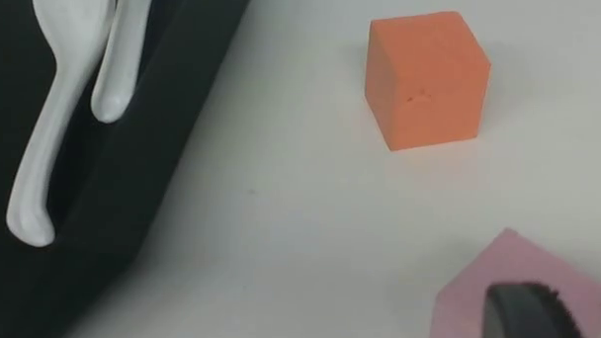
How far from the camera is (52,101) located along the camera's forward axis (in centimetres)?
33.0

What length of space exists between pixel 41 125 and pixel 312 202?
102 mm

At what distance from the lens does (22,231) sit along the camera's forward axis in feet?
0.940

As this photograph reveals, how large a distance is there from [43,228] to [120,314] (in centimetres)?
4.0

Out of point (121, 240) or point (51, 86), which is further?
point (51, 86)

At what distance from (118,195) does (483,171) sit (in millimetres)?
129

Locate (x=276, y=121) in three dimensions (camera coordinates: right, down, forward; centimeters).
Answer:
(-0.9, -1.8, 34.3)

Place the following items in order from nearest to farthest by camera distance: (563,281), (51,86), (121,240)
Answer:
(563,281) < (121,240) < (51,86)

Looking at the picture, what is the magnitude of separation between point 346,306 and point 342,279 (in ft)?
0.037

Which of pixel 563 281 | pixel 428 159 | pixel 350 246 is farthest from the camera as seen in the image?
pixel 428 159

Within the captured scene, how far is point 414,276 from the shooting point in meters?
0.286

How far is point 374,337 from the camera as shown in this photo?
0.878ft

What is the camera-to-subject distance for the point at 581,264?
0.948ft

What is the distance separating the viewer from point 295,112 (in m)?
0.347

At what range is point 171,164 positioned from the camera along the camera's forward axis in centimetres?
29.1

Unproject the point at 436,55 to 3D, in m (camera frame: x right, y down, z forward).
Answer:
(0.048, -0.040, 0.316)

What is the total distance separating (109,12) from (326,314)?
0.168 m

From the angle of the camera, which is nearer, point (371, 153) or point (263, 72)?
point (371, 153)

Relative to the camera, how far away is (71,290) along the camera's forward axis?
25.9cm

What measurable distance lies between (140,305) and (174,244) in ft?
0.088

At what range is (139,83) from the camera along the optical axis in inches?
12.81

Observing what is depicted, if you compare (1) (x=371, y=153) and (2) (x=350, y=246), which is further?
(1) (x=371, y=153)

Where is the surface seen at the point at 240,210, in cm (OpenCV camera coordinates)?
(-2.1, 1.4, 30.8)
